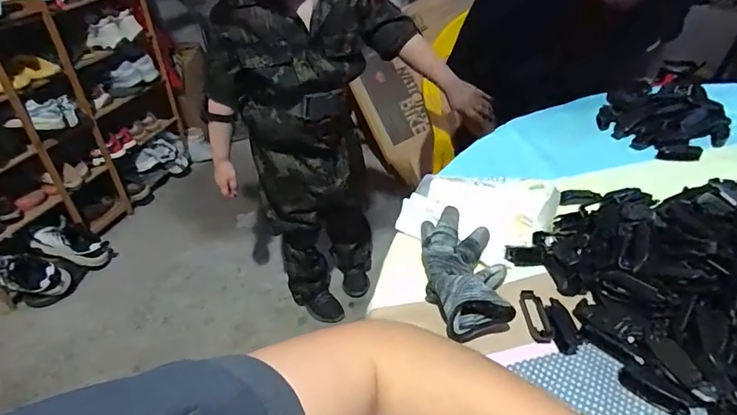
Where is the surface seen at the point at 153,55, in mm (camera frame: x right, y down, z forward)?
(-1069, -755, 2211)

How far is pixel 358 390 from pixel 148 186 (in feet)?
7.280

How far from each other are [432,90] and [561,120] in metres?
0.662

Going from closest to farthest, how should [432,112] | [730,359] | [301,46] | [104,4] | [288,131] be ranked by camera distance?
[730,359] < [301,46] < [288,131] < [432,112] < [104,4]

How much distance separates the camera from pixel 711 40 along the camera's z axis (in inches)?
72.41

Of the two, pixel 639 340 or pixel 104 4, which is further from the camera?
pixel 104 4

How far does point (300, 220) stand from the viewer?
48.68 inches

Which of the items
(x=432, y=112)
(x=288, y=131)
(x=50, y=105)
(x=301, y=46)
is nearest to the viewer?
(x=301, y=46)

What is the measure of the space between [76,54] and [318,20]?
145.7 cm

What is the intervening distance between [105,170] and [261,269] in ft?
2.759

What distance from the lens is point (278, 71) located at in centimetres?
100.3

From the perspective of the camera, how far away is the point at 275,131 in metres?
1.094

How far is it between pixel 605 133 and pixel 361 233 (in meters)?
0.915

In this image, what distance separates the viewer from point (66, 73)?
5.387 ft

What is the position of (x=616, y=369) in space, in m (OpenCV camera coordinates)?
(0.201, 0.131, 0.361)

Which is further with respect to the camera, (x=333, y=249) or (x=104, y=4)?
(x=104, y=4)

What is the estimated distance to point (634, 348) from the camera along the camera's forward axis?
1.194 ft

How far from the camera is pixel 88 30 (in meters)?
1.851

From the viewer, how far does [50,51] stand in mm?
1572

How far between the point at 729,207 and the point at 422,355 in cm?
32.2

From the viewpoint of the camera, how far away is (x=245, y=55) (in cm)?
98.3

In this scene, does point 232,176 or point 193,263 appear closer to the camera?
point 232,176

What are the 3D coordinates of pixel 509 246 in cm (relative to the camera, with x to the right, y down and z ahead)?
(14.7, 4.1, 46.5)
